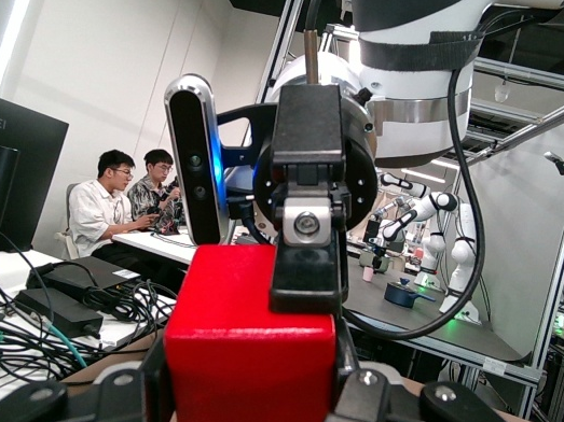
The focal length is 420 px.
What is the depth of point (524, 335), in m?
1.901
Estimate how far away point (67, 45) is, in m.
2.885
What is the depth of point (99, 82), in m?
3.281
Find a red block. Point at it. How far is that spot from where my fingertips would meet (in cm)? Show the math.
Where the fingertips would meet: pixel (256, 341), depth ≈ 16.4 cm
Red block: pixel (251, 367), depth ≈ 12.8 cm
Ahead = object depth − fingertip depth = 12.8 − 16.4 = -3.6 cm
Right of the fingertips ≈ 0.1 cm
Down from the fingertips ≈ -0.6 cm
Distance = √(ahead² + right² + down²) = √((-3.6)² + 0.1² + (-0.6)²) = 3.7 cm
